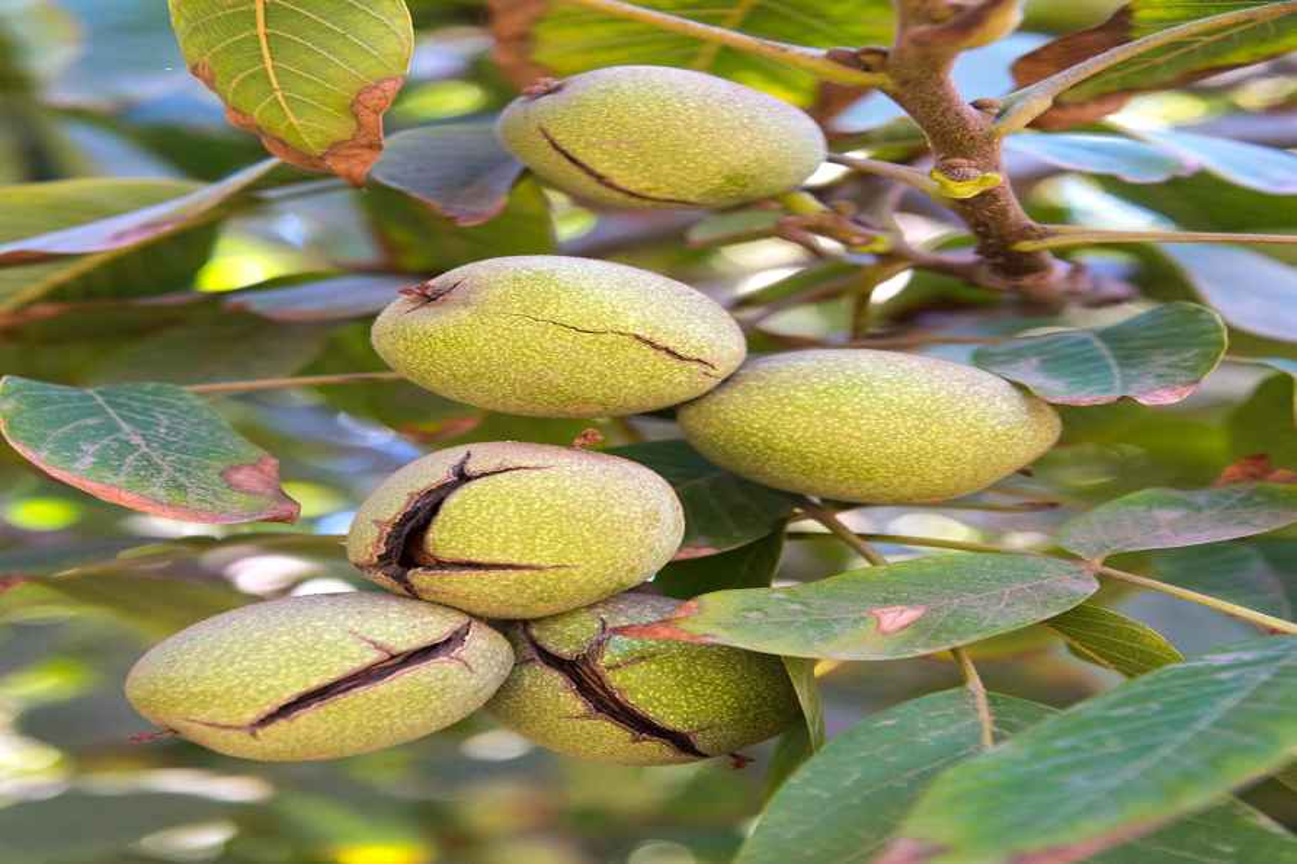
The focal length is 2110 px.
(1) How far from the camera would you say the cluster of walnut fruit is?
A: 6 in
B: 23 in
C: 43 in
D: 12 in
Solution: D
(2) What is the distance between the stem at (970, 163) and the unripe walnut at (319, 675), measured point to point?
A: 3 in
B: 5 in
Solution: B
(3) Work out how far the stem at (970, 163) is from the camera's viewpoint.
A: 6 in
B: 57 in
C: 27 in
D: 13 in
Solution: D
